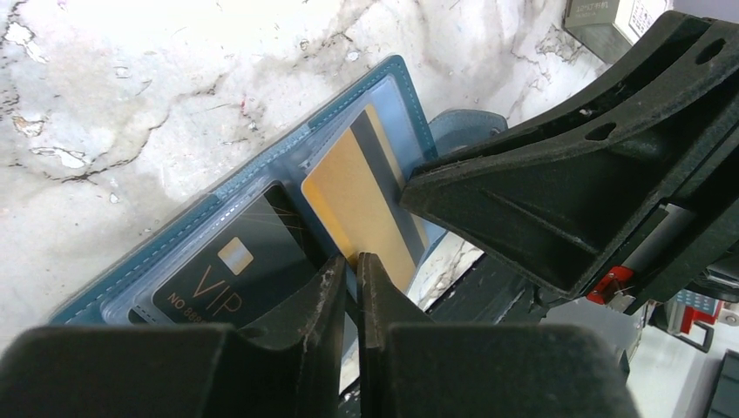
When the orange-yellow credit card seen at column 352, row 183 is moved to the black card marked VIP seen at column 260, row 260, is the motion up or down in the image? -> down
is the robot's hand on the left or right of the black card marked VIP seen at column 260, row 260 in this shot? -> right
